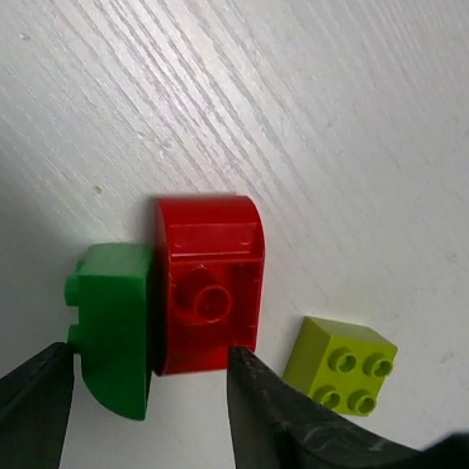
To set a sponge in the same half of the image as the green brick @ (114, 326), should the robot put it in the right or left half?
left
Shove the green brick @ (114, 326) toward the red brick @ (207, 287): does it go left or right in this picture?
right
